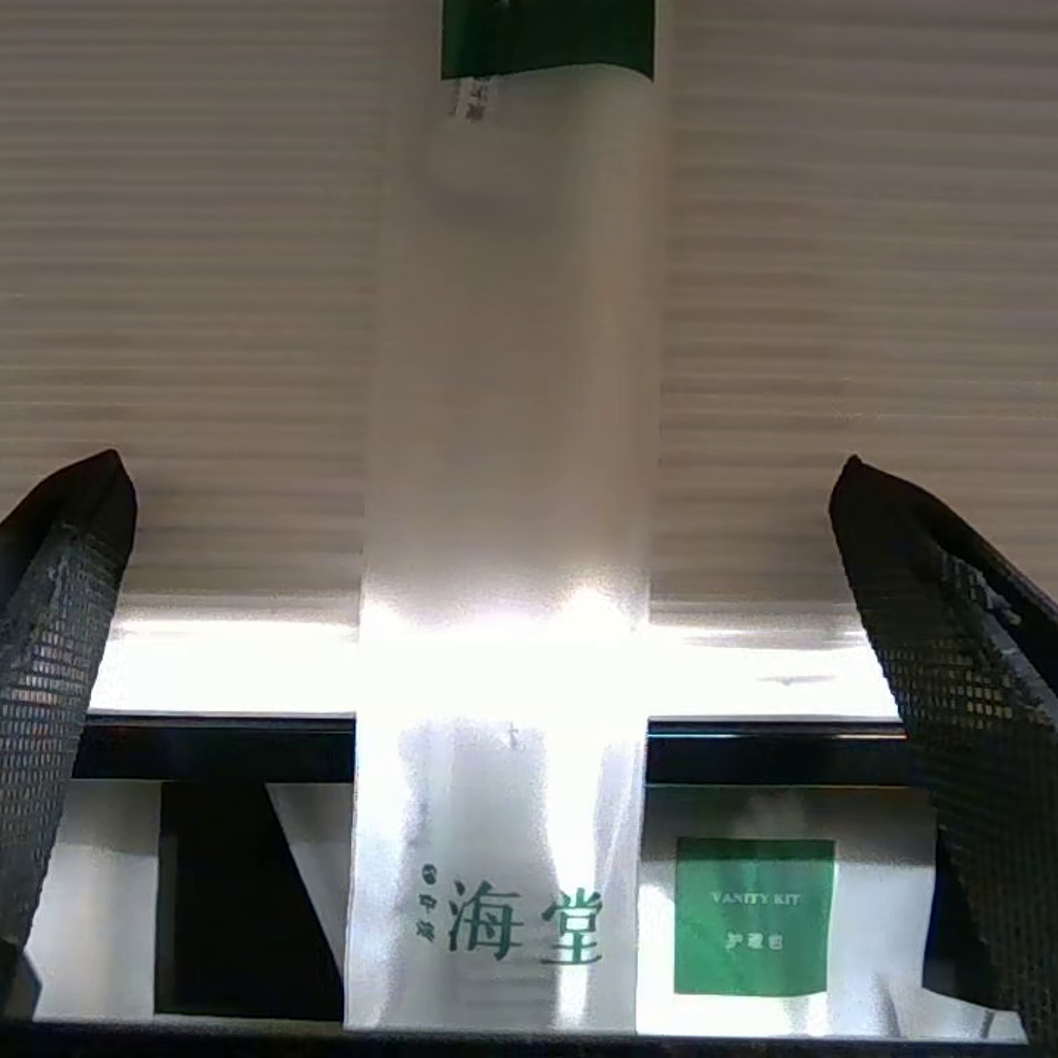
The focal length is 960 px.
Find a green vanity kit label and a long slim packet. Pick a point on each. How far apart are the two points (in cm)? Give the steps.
Green vanity kit label: pixel (753, 916), depth ≈ 17.2 cm
Long slim packet: pixel (506, 588), depth ≈ 11.8 cm
Gap across the image ≈ 8.0 cm
Depth gap = 17.2 − 11.8 = 5.4 cm
Straight-line distance = √(gap across the image² + depth gap²) = √(8.0² + 5.4²) = 9.7 cm
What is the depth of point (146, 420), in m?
0.128
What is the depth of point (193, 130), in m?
0.130
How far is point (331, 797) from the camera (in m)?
0.155
